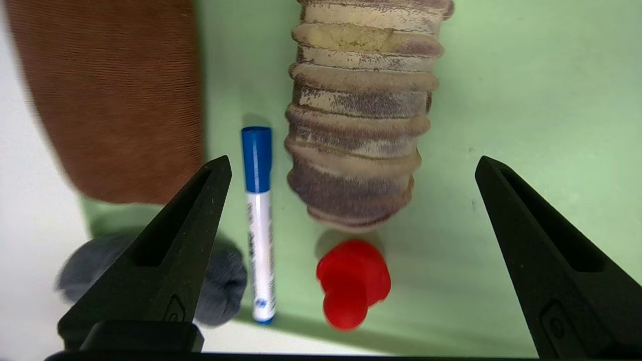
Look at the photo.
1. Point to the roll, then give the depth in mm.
(358, 115), 140mm
